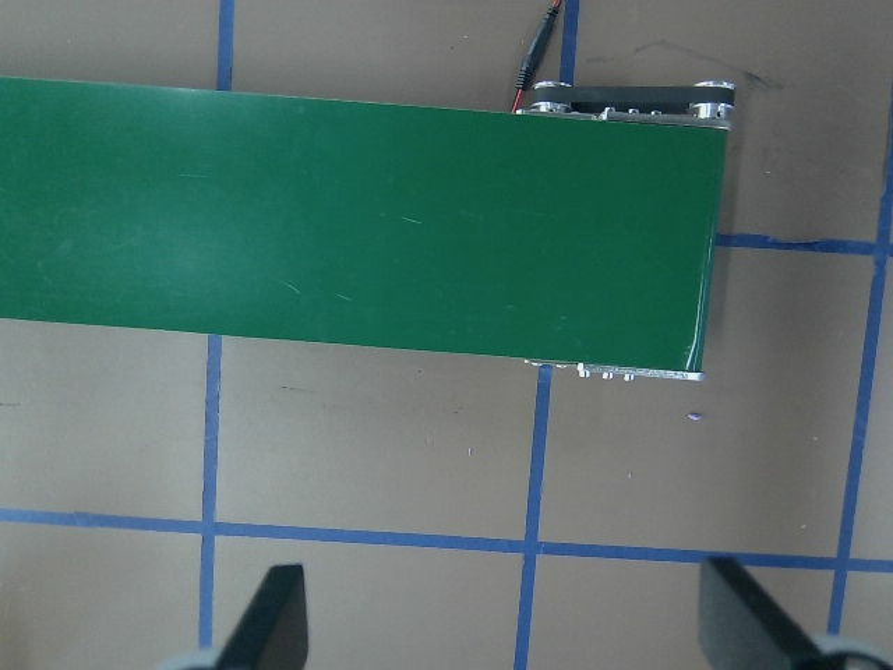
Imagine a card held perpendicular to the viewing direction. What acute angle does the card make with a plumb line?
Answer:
84°.
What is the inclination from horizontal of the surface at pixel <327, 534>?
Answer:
0°.
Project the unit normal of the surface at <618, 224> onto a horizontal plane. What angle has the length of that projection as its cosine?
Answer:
89°.
